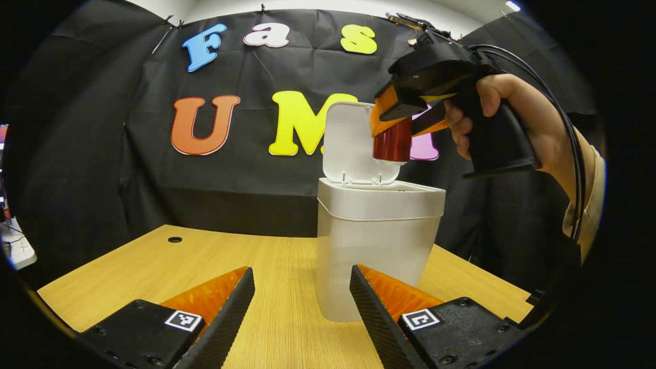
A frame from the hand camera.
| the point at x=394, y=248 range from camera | 0.27 m |
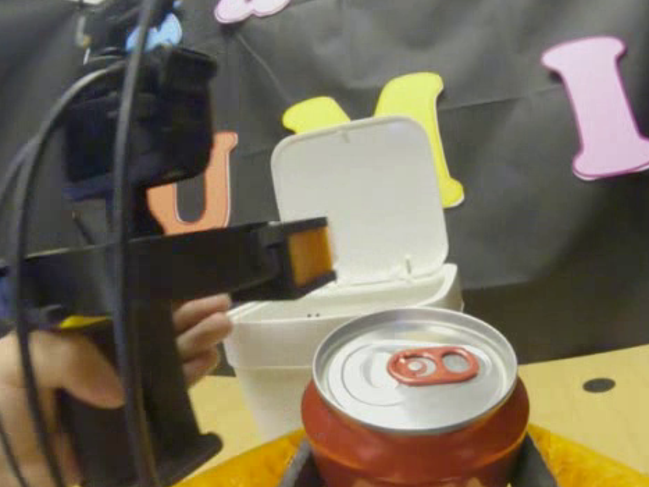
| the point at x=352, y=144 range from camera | 0.49 m |
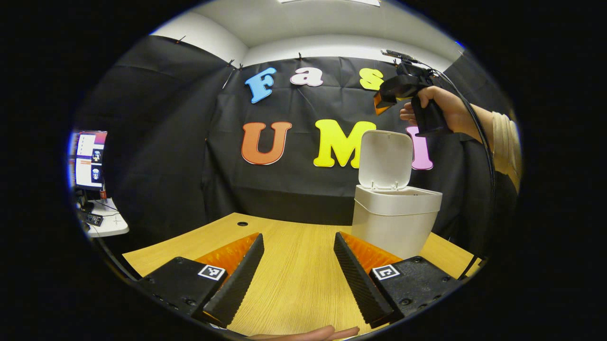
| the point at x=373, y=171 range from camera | 0.44 m |
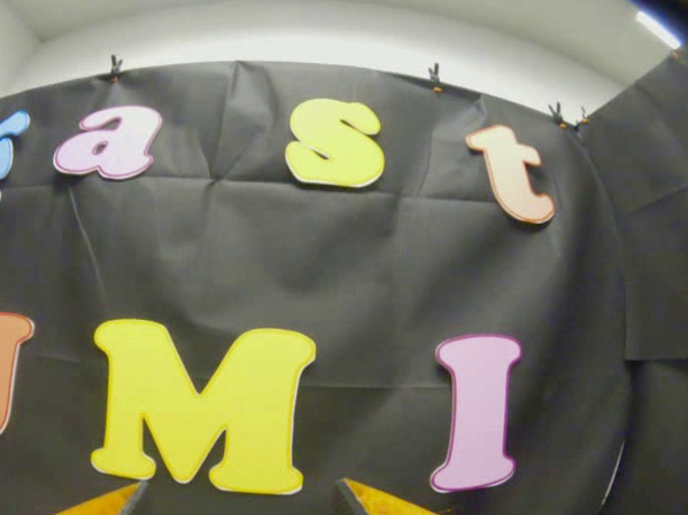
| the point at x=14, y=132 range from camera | 0.57 m |
